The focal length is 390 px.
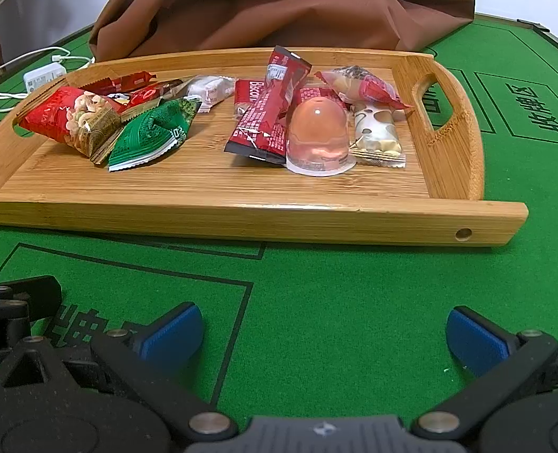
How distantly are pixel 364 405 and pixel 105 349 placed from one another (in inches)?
3.76

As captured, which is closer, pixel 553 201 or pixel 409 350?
pixel 409 350

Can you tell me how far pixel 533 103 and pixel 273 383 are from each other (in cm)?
36.6

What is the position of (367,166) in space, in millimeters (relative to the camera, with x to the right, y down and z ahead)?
(52, -36, 226)

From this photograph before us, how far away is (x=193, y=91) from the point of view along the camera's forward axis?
0.28 metres

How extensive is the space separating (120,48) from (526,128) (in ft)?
1.39

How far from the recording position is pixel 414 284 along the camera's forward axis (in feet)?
0.56

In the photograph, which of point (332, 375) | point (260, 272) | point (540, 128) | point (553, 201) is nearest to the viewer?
point (332, 375)

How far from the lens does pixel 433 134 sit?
0.23 meters

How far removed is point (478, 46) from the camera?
473 mm

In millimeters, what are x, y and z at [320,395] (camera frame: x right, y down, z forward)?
(14, 63, 137)

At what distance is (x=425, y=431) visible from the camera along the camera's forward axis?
0.05 metres

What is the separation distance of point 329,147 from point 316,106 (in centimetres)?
2.5

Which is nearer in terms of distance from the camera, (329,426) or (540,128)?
(329,426)

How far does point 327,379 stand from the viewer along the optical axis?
14.1 centimetres

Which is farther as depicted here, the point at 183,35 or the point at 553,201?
the point at 183,35

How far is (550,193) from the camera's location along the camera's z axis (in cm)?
21.5

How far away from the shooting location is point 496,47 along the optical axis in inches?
18.76

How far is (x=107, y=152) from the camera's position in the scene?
249mm

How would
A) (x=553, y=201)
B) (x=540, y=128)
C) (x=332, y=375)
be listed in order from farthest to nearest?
(x=540, y=128), (x=553, y=201), (x=332, y=375)

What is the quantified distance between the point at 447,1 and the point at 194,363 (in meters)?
0.69

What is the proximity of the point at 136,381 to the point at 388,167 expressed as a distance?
0.19 metres

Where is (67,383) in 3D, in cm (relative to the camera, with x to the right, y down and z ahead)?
(-4.1, 2.9, 6.2)
